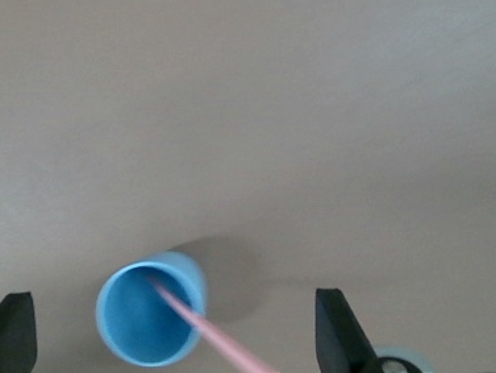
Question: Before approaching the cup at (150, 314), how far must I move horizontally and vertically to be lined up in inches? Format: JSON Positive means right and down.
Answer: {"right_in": -1.5, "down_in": 5.7}

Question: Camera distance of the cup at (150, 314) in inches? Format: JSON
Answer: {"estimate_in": 17.5}

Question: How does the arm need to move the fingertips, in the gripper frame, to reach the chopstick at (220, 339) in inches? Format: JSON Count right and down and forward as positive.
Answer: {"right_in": 0.7, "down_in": 3.5, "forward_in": 5.2}

